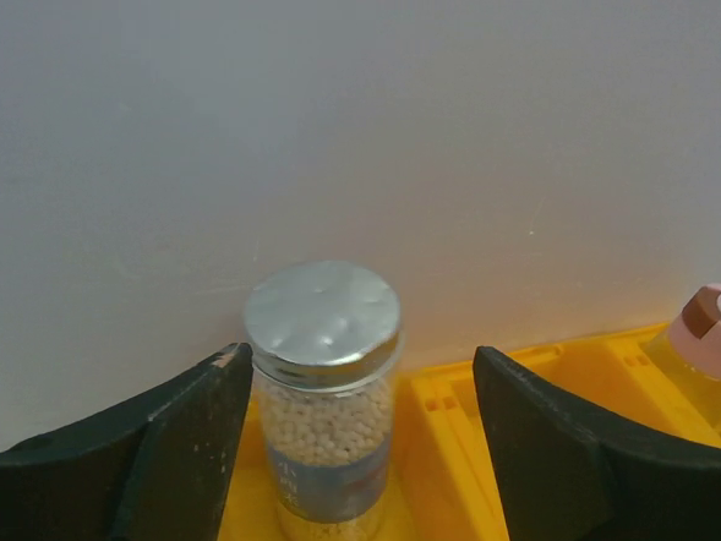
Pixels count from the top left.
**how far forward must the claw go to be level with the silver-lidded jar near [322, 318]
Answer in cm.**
About 2.0 cm, forward only.

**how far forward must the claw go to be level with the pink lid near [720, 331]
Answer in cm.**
About 6.8 cm, forward only.

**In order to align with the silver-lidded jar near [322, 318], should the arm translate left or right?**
It's left for the silver-lidded jar near [322, 318].

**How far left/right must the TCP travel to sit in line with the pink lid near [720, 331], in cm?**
Probably 19.0 cm right.

